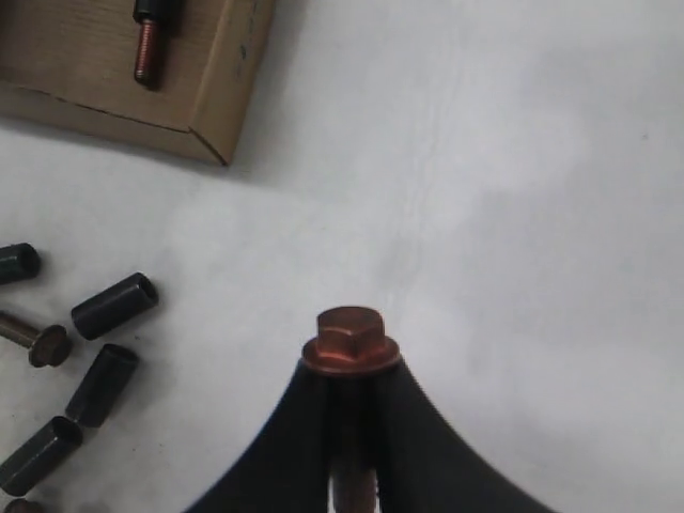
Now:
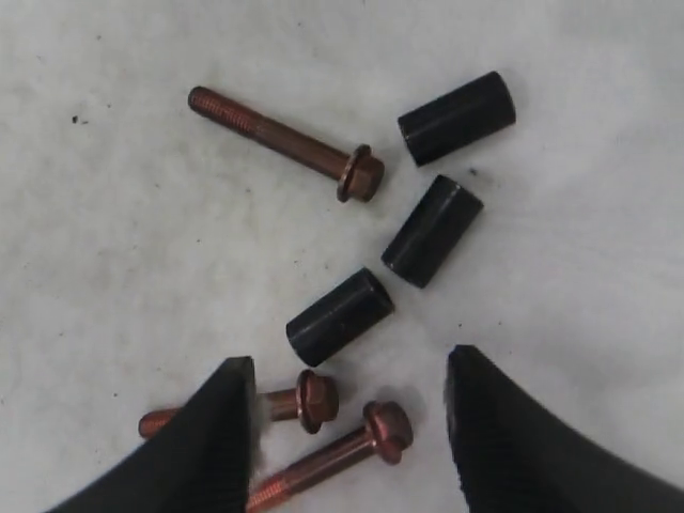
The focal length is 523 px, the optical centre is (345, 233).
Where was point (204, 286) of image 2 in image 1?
out of view
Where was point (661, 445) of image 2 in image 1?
out of view
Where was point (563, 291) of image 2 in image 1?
[205, 423]
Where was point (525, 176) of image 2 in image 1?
[173, 338]
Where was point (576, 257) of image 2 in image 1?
[212, 395]
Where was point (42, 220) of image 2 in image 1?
out of view
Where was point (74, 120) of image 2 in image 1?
out of view
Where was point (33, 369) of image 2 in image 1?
out of view
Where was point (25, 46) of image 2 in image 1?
out of view
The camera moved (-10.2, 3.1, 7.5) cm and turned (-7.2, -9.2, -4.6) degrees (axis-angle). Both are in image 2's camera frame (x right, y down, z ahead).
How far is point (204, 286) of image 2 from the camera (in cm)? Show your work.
In image 1: out of view, so can't triangulate
Estimated depth ≈ 19.9 cm
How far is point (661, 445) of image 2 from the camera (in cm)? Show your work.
In image 1: out of view, so can't triangulate
Estimated depth ≈ 17.1 cm
